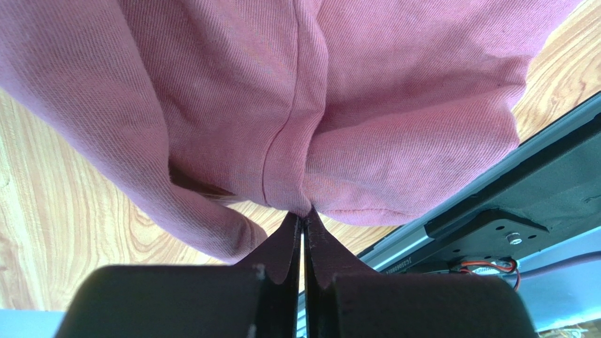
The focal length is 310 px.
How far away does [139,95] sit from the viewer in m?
0.090

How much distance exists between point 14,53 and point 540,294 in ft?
1.719

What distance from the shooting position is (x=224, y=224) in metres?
0.129

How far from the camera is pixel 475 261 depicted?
273mm

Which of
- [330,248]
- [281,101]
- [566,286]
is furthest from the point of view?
[566,286]

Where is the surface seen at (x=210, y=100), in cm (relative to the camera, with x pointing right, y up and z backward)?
(-3.7, 2.8, -12.0)

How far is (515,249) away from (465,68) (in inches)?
8.49

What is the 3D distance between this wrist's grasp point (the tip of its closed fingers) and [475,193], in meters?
0.134

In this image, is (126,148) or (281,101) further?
(281,101)

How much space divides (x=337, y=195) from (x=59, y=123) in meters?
0.100

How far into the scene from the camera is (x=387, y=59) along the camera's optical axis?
0.114 m

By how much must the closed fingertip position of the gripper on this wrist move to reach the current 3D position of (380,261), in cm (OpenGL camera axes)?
(6.9, -6.3, -12.8)

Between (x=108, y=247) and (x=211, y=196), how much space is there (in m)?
0.135

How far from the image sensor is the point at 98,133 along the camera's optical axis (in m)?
0.085

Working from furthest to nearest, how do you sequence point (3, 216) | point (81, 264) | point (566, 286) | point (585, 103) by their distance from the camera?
point (566, 286) > point (81, 264) > point (3, 216) > point (585, 103)

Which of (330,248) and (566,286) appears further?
(566,286)

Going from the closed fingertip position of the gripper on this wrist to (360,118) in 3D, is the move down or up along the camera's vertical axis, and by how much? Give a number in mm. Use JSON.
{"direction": "up", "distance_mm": 42}

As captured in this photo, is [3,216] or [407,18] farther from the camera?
[3,216]

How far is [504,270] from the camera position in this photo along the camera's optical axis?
27.0 cm

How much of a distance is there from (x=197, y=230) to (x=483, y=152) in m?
0.111

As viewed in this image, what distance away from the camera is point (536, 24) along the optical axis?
103 mm

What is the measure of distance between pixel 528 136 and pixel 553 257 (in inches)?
7.59

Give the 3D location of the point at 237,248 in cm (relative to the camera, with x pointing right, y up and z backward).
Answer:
(-3.1, -3.5, -14.0)

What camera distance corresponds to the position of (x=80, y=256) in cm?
22.9

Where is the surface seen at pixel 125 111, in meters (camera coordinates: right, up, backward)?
(-0.052, 0.018, -0.088)

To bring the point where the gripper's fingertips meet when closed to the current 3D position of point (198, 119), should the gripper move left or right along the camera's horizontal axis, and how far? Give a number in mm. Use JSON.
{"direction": "left", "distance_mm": 43}

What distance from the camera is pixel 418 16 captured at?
101 mm
